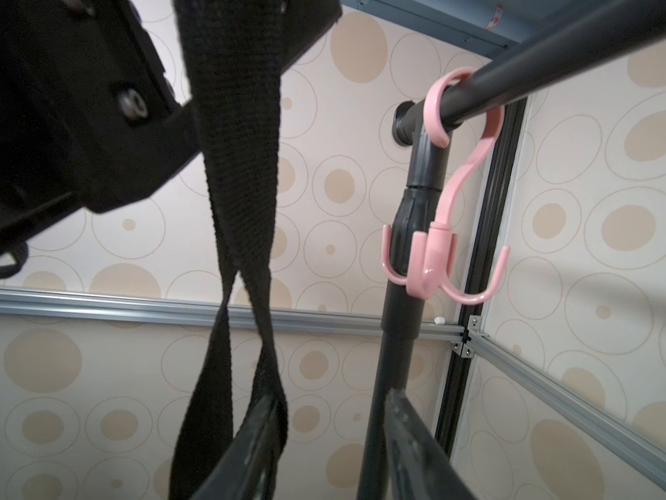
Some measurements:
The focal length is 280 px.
what is distance of the pink hook located at (x=432, y=259) to the camera
I need it in mm.
=> Around 154 mm
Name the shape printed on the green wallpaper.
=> The wallpaper is beige, with circles.
What's the depth of point (x=647, y=378) in this frame in mm?
=> Around 342 mm
how far is the pink hook located at (x=432, y=259) from point (x=407, y=231) in real life
I need it in mm.
=> Around 25 mm
How far are point (x=659, y=470) and point (x=542, y=360) from each other in mm?
=> Around 168 mm
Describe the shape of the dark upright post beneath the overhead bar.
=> Long and cylindrical.
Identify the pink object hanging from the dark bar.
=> A multi-prong hanger hook.
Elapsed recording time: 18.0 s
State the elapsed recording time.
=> 18.0 s
